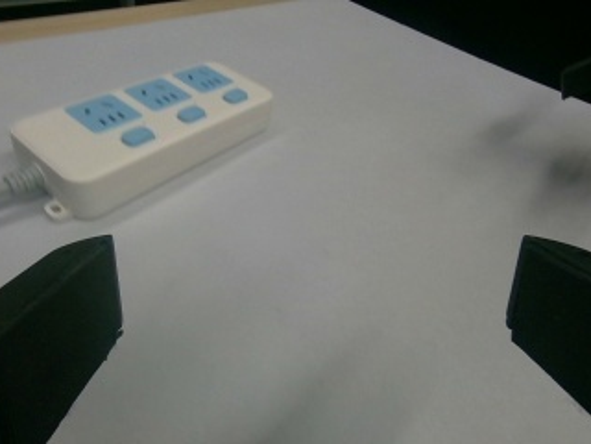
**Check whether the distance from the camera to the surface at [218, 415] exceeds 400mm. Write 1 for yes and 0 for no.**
0

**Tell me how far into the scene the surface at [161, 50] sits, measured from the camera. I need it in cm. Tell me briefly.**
The distance between the lens and the surface at [161, 50] is 37.9cm.

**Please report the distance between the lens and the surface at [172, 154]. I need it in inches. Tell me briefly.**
From the lens, the surface at [172, 154] is about 9.4in away.

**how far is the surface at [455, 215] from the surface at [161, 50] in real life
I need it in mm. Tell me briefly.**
The distance separating the surface at [161, 50] and the surface at [455, 215] is roughly 304mm.

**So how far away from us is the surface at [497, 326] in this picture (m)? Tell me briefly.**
The estimated depth of the surface at [497, 326] from the camera is 0.226m.

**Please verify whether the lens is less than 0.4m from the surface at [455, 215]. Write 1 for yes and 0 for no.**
1

